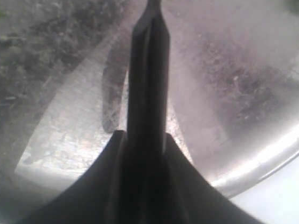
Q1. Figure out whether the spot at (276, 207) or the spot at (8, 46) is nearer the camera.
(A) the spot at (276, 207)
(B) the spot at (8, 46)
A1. B

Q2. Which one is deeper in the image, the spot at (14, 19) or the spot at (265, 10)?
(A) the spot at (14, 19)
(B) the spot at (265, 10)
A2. B

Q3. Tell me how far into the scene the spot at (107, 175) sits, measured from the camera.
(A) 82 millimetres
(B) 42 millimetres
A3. A

